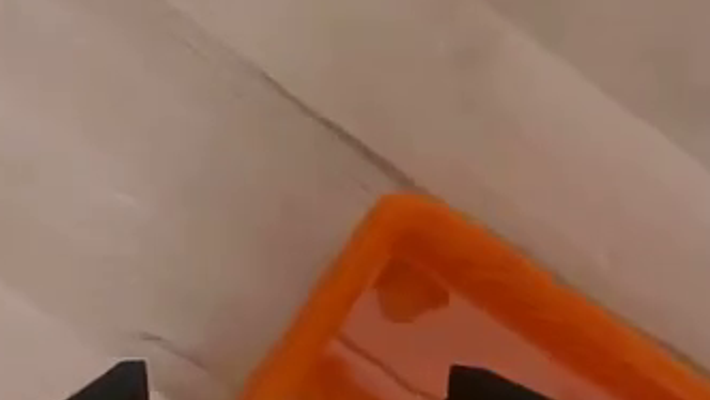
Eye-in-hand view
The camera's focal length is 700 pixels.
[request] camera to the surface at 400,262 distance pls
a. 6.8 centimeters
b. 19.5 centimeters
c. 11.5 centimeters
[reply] b
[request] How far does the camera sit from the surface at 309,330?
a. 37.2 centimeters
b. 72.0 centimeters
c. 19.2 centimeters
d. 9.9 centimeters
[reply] c
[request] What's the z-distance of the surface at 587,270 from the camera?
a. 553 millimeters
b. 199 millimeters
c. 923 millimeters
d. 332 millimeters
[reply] b
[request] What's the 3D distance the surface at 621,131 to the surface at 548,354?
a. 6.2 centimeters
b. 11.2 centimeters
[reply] a
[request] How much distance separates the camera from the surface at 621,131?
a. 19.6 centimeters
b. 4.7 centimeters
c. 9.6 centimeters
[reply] a
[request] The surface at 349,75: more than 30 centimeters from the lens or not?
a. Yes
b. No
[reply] b
